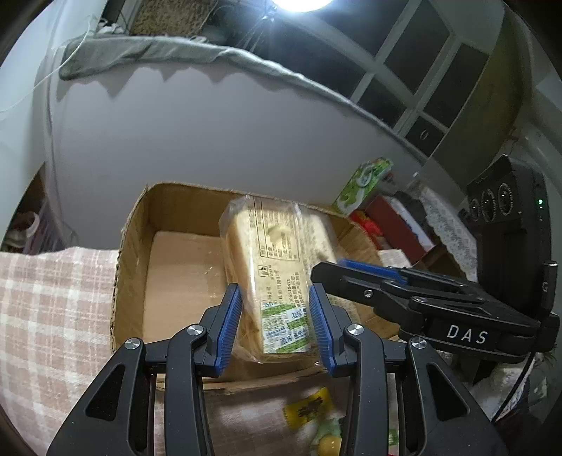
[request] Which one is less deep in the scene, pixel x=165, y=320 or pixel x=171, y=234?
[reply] pixel x=165, y=320
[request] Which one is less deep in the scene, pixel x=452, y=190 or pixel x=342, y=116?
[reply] pixel x=342, y=116
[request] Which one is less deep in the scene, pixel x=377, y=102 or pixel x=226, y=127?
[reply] pixel x=226, y=127
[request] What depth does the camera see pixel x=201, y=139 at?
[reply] 51.3 centimeters
